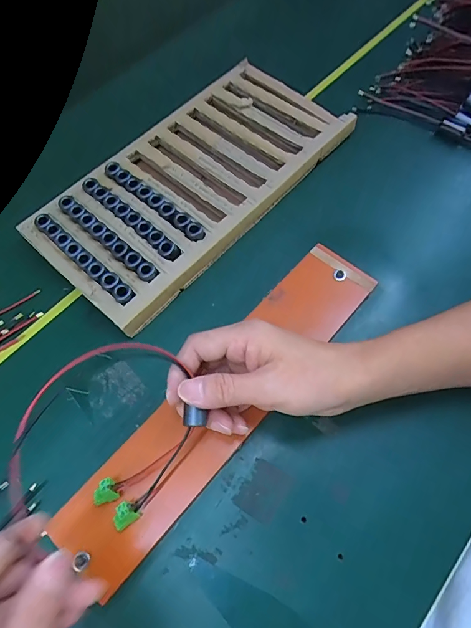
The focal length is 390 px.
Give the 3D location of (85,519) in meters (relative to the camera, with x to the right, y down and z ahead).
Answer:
(-0.114, 0.156, 0.294)

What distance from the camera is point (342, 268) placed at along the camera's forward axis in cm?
38.0

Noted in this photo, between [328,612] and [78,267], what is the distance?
352 mm

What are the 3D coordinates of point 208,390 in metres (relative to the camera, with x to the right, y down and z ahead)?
(-0.019, 0.053, 0.268)

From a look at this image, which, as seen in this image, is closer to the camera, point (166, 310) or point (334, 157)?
point (166, 310)

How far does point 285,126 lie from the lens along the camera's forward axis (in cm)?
45.6

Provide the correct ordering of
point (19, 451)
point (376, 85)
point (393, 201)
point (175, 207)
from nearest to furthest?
point (19, 451) < point (175, 207) < point (393, 201) < point (376, 85)

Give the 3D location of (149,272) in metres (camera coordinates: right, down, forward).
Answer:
(-0.081, -0.039, 0.362)

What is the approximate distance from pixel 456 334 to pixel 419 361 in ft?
0.122

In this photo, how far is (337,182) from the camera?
1.531 ft

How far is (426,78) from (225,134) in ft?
0.854

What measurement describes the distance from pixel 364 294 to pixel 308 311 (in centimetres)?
5.7

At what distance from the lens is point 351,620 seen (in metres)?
0.268

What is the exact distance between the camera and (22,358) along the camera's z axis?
362 mm

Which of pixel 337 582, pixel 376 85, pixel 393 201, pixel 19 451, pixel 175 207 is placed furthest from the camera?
pixel 376 85

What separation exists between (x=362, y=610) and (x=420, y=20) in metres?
0.591

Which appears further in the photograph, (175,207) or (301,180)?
(301,180)

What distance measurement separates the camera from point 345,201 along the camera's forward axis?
1.468ft

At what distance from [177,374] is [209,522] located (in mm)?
121

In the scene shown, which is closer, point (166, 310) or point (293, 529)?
point (293, 529)

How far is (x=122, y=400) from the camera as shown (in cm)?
34.3

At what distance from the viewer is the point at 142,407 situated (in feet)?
1.111

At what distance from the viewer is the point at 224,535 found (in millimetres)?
294
